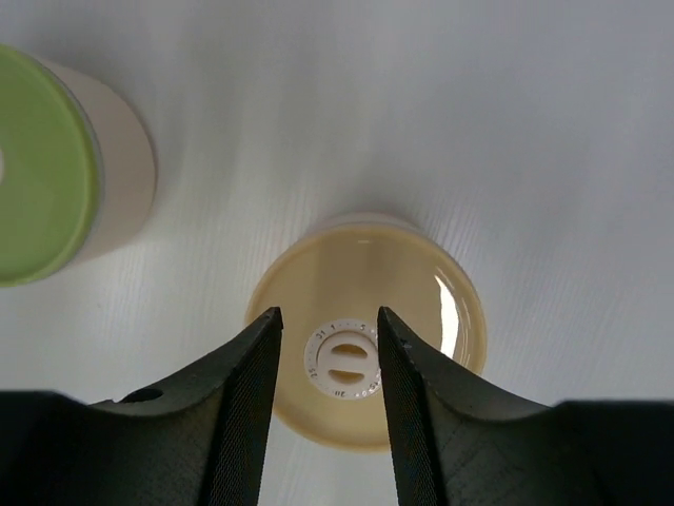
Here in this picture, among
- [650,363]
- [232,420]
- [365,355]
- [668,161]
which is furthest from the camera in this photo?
[650,363]

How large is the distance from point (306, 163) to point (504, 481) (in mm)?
219

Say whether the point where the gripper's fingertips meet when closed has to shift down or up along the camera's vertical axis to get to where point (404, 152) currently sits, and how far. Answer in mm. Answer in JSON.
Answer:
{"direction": "up", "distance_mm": 81}

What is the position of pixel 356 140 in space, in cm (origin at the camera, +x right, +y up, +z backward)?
(1.1, 6.8, -24.3)

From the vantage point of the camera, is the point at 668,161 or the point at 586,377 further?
the point at 586,377

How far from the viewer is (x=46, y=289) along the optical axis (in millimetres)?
274

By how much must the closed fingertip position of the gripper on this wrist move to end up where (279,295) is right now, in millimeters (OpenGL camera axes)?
(-23, 2, -45)

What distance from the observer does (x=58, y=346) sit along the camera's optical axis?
0.283 m

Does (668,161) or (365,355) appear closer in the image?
(365,355)

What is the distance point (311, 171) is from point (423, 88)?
0.264 feet

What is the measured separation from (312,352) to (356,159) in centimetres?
11.6

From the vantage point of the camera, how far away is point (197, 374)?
0.086 metres

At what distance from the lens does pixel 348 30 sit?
0.231 meters

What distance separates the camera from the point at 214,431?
6.5 cm

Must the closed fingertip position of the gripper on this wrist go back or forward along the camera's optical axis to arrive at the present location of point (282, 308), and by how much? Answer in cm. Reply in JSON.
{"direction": "forward", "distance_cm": 4.6}

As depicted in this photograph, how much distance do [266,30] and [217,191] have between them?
0.097 metres

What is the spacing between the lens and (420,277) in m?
0.188

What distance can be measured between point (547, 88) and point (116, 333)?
12.21 inches

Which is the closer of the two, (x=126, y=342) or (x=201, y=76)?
(x=201, y=76)

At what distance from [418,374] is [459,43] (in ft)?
0.684

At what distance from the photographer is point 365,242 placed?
18.5 cm

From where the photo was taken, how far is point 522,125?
236 millimetres

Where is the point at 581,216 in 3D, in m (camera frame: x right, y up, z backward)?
(0.147, 0.024, -0.245)

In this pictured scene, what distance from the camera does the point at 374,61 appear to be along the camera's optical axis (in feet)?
0.765

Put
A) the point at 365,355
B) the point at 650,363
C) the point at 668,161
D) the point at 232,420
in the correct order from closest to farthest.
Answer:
1. the point at 232,420
2. the point at 365,355
3. the point at 668,161
4. the point at 650,363

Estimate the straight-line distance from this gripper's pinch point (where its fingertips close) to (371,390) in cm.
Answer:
7.3

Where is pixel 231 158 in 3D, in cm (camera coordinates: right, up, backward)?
(-6.4, 5.9, -24.9)
